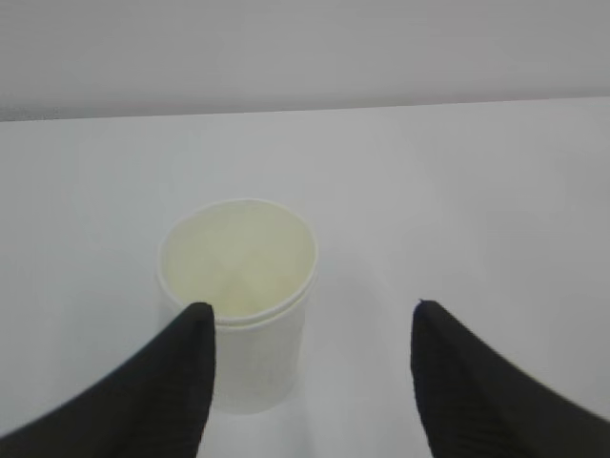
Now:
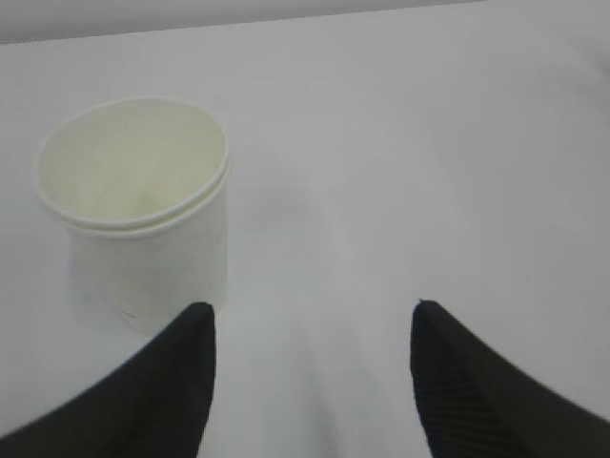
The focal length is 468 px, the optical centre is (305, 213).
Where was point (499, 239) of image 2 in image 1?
[554, 346]
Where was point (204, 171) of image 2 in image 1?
[282, 264]
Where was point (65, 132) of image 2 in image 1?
[175, 228]
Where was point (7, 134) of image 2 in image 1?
[102, 202]
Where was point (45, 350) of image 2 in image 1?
hidden
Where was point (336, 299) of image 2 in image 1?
[391, 392]
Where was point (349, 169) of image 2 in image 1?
[406, 260]
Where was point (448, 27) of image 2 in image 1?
[506, 123]
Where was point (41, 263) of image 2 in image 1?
[125, 328]
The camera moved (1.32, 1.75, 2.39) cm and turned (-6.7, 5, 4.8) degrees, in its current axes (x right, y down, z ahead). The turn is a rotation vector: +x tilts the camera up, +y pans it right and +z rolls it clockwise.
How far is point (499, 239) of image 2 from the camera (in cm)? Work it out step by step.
In image 1: (554, 346)
Lens distortion: small
With the camera's turn undone = (554, 346) rotated by (6.7, -5, -4.8) degrees = (506, 266)
Shift in y = 266 - 239 = 27 px
Pixels from centre = 266 - 213 = 53 px
Depth = (focal length * move down - pixels from centre * move ahead) / shift = (468 * 1.75 - 53 * 2.39) / 27 = (819 - 126.67) / 27 = 692.33 / 27 = 25.6 cm
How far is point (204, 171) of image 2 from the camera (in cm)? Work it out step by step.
In image 1: (282, 264)
Lens distortion: small
With the camera's turn undone = (282, 264) rotated by (6.7, -5, -4.8) degrees = (243, 213)
Shift in y = 213 - 171 = 42 px
Pixels from centre = 213 - 213 = 0 px
Depth = (focal length * move down - pixels from centre * move ahead) / shift = (468 * 1.75 - 0 * 2.39) / 42 = (819 - 0) / 42 = 819 / 42 = 19.5 cm
